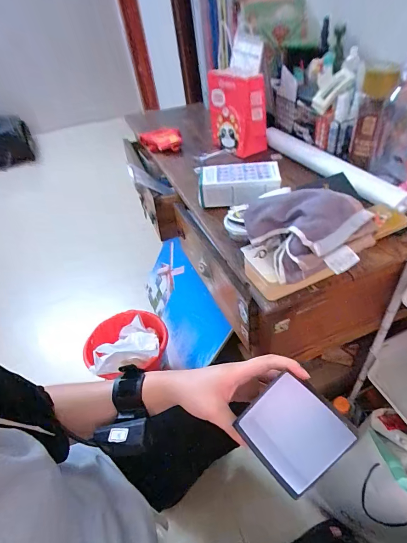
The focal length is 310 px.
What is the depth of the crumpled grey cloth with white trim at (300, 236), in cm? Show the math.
Opposite edges: (276, 280), (370, 211)
True size ≈ 14.5 cm
Apparent size = √((370 − 276)² + (280 − 211)²) = 117 px
Depth = focal length × true size / apparent size = 310 × 14.5 / 117 = 38.4 cm
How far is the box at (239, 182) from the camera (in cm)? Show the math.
Opposite edges: (198, 188), (281, 181)
True size ≈ 15.6 cm
Apparent size = √((281 − 198)² + (188 − 181)²) = 83 px
Depth = focal length × true size / apparent size = 310 × 15.6 / 83 = 58.3 cm
